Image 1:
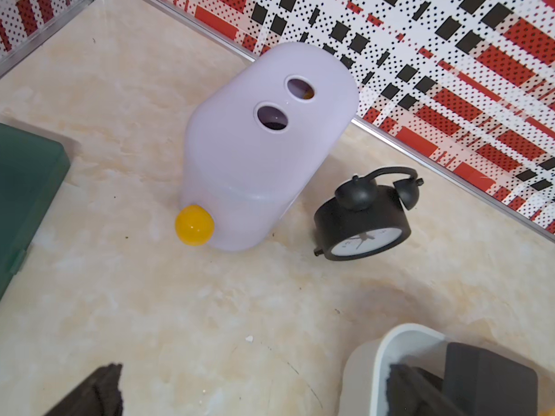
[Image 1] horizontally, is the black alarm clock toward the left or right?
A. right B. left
A

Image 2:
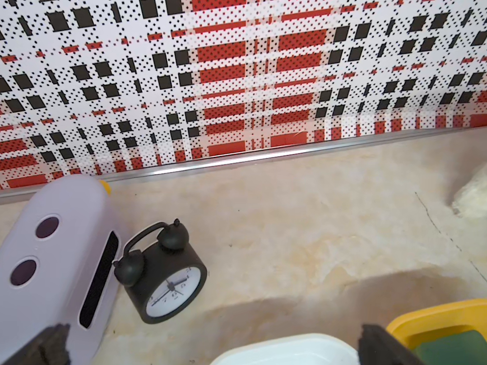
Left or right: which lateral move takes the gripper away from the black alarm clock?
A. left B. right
B

